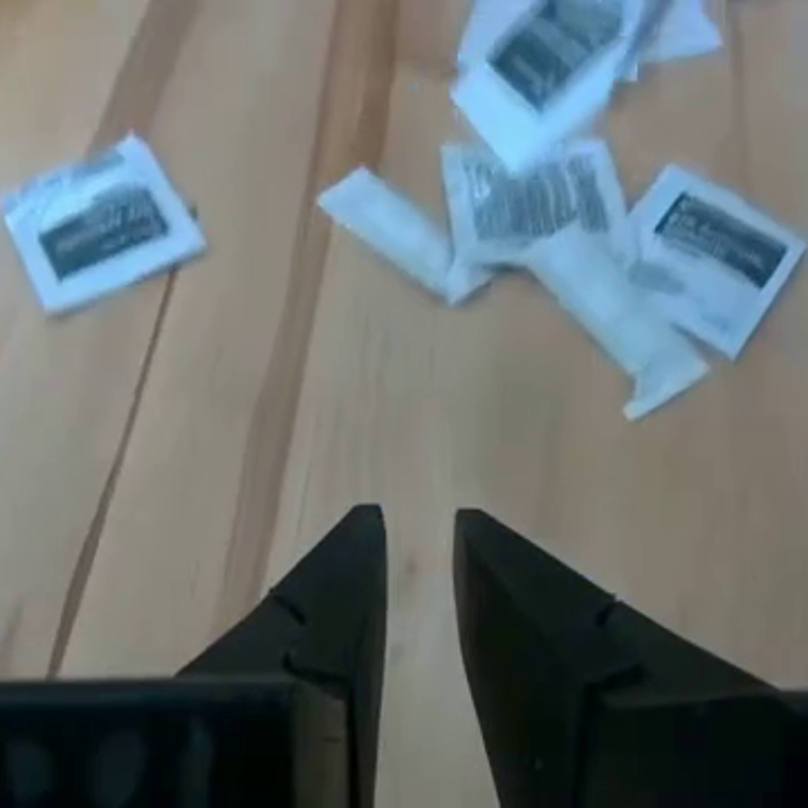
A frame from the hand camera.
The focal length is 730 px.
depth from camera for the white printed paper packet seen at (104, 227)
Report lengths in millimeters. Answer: In camera coordinates, the white printed paper packet seen at (104, 227) has a depth of 226 millimeters.
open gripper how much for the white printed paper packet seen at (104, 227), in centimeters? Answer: The width across the white printed paper packet seen at (104, 227) works out to 5.1 centimeters.
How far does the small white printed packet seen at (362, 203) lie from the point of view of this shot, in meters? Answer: From the viewpoint of this photo, the small white printed packet seen at (362, 203) is 0.232 meters away.
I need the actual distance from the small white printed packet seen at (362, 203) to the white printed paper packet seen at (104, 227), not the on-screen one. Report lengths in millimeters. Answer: The distance separating the small white printed packet seen at (362, 203) and the white printed paper packet seen at (104, 227) is roughly 81 millimeters.
